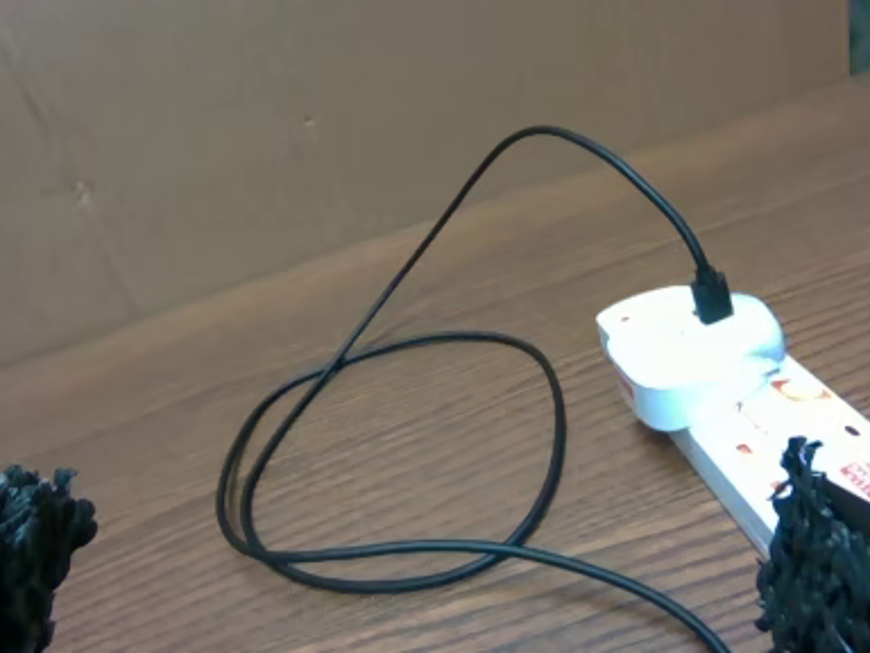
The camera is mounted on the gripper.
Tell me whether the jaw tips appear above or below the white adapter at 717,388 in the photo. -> The jaw tips appear below the white adapter at 717,388 in the photo.
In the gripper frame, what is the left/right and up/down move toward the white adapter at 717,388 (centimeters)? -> Shift 11.7 cm right and 10.7 cm down.
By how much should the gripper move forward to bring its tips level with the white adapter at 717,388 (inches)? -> Something like 6.9 in.
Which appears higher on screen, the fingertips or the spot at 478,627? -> The fingertips are higher in the frame.
